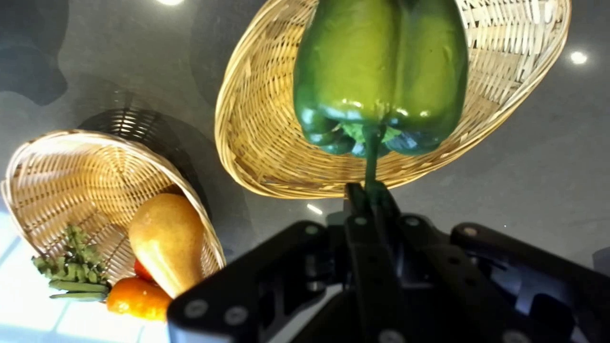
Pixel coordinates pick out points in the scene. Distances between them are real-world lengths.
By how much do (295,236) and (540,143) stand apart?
1.121 feet

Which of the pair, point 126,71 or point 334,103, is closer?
point 334,103

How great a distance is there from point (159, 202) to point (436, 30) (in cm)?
26.4

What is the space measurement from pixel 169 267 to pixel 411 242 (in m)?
0.249

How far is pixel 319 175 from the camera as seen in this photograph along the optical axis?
1.001 ft

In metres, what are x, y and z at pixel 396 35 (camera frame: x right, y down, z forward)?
(0.035, -0.053, 0.137)

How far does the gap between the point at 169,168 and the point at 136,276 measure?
0.511 feet

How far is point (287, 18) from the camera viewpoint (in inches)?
9.27

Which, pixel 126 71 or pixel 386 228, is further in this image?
pixel 126 71

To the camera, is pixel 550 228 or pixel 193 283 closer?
pixel 193 283

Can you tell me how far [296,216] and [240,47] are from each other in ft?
0.707

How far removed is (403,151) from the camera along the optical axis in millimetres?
162

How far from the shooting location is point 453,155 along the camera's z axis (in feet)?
0.911

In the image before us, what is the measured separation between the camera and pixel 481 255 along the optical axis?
0.370 ft

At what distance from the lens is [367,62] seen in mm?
137

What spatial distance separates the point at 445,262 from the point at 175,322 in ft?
0.233

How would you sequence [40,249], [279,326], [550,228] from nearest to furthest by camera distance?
[279,326], [40,249], [550,228]

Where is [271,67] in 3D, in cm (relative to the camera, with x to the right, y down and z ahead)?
(-2.6, -7.9, 26.3)

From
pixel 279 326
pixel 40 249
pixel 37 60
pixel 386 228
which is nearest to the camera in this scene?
pixel 279 326

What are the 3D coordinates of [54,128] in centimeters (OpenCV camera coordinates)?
(-21.9, -3.8, 30.6)

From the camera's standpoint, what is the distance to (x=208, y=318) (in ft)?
0.267

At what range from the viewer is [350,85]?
0.456ft

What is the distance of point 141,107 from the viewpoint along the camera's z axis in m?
0.300
